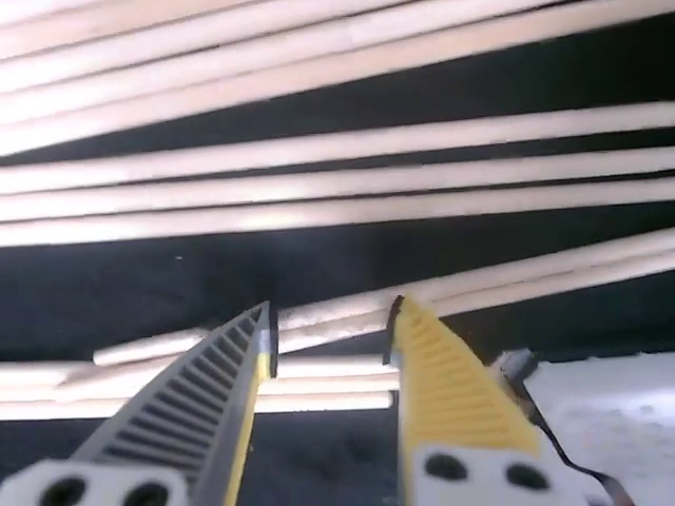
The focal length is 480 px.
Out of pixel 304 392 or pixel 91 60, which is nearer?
pixel 91 60

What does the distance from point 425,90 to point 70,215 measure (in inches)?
4.03

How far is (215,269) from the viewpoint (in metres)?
0.141

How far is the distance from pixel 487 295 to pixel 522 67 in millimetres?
65

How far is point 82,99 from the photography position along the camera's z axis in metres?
0.121

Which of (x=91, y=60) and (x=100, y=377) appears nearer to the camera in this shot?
(x=91, y=60)

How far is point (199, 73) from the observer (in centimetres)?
11.9

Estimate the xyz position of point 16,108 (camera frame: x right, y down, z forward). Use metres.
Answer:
(-0.082, -0.037, 0.121)

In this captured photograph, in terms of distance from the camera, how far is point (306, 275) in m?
0.143

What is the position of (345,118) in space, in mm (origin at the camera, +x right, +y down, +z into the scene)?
(2, -35, 124)

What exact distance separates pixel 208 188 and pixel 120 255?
0.034 metres

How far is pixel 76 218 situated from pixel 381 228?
86mm

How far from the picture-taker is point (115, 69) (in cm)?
11.8

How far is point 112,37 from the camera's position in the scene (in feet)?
0.377

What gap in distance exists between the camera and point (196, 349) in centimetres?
10.6

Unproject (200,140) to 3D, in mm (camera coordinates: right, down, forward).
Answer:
(-36, -29, 126)

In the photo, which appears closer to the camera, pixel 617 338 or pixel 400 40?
pixel 400 40

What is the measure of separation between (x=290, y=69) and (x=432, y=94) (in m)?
0.037

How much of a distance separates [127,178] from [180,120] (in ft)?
0.073

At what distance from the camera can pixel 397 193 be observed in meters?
0.133

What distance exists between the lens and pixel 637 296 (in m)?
0.148
